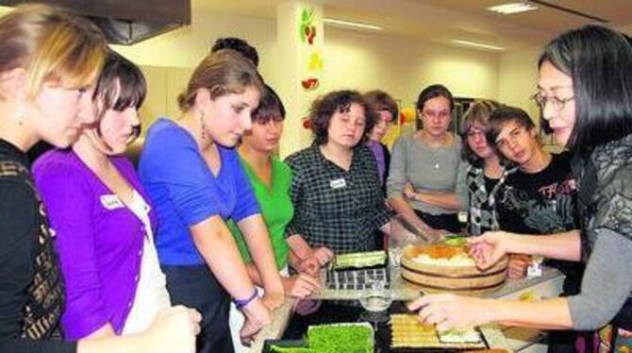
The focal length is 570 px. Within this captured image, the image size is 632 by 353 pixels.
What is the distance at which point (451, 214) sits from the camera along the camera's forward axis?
9.48ft

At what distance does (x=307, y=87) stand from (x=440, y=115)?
78.5 inches

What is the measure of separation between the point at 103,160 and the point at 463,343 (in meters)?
0.86

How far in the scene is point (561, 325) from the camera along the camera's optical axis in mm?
1136

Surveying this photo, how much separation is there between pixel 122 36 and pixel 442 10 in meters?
4.65

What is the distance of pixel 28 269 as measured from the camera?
73cm

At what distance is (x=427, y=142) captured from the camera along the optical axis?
298 centimetres

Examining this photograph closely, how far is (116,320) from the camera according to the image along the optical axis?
1.13 meters

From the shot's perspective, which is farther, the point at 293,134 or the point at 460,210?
the point at 293,134

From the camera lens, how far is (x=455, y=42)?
25.5 feet

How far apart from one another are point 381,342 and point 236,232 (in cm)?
69

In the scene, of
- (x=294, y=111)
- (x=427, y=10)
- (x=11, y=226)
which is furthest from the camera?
(x=427, y=10)

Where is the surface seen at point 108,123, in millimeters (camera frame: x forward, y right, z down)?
(1194, -439, -112)

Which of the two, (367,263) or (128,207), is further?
(367,263)

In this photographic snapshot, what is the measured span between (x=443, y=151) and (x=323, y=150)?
3.18 ft

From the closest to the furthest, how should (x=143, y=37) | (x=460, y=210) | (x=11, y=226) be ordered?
(x=11, y=226) < (x=143, y=37) < (x=460, y=210)

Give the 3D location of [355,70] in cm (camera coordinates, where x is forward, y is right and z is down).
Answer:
(665, 46, -125)

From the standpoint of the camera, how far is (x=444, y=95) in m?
2.96

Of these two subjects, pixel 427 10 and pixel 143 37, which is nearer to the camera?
pixel 143 37

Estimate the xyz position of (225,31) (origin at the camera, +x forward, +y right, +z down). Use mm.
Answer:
(5566, -886, -1424)

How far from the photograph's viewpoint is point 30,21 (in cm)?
80

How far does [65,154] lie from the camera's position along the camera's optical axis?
1.09m

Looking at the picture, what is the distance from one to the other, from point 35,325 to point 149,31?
1645mm
